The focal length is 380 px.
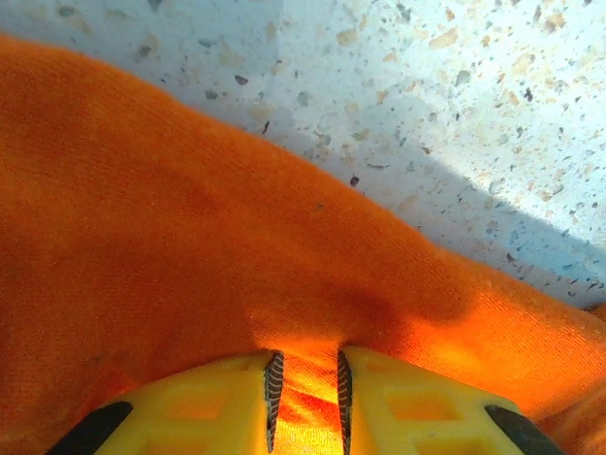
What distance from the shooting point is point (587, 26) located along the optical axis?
74 mm

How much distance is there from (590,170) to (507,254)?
2.8cm

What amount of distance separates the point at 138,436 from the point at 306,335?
0.038 m

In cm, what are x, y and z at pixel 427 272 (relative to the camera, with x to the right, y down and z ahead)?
(2.5, 0.9, 7.7)

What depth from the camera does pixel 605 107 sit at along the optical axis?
0.279ft

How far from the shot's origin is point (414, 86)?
0.071 metres

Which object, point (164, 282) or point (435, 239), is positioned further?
point (435, 239)

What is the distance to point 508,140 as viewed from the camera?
83mm

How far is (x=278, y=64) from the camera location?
0.208ft

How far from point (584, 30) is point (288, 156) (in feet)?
0.214

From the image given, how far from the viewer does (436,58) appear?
0.070 m

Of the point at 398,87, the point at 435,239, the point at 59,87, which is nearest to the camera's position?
the point at 59,87

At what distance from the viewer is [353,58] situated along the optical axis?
6.6 centimetres

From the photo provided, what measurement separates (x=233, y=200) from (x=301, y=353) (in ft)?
0.141

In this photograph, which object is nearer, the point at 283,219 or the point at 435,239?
the point at 283,219

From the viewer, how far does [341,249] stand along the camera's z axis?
7.2 cm

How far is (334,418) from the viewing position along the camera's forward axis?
10.2 cm

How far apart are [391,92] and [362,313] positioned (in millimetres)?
46

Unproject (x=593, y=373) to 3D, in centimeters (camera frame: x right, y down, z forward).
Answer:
(7.5, 3.7, 9.6)

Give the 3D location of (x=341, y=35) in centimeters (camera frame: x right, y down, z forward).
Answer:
(0.7, -3.3, 6.4)

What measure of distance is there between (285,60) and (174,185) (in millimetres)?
28

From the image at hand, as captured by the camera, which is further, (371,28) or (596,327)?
(596,327)

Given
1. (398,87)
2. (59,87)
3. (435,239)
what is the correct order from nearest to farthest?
(59,87) < (398,87) < (435,239)
